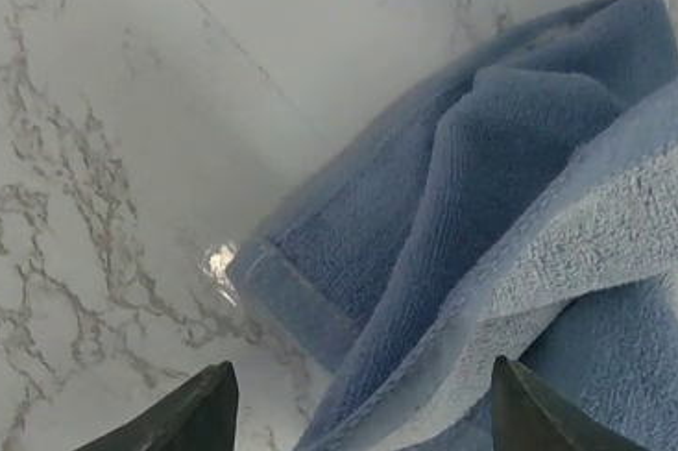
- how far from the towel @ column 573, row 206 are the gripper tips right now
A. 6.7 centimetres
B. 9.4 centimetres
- A
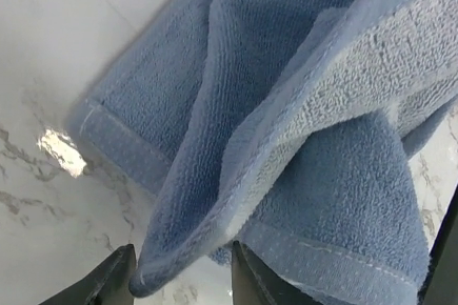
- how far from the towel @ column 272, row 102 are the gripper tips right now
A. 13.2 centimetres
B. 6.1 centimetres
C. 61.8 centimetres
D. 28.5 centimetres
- B
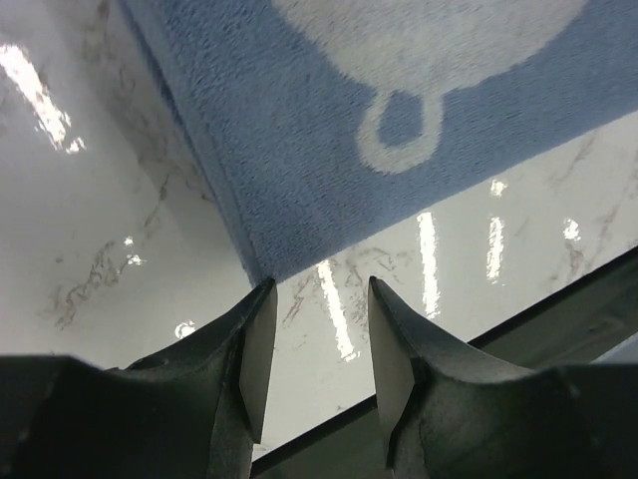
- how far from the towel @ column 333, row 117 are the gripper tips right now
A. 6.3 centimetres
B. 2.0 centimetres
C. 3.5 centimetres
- A
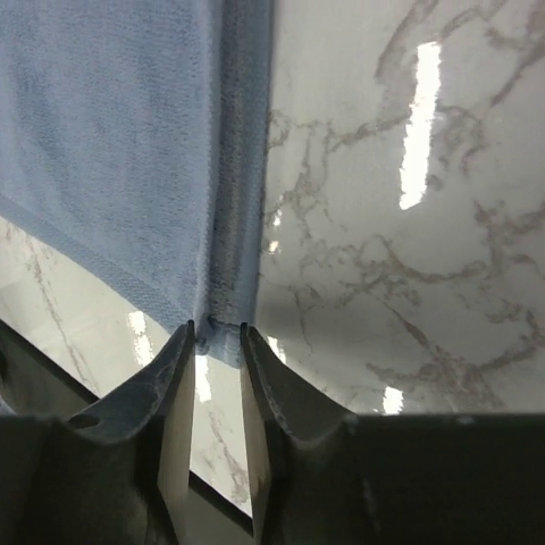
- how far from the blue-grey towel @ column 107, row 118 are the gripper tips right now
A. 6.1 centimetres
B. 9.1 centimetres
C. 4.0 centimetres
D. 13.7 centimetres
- B
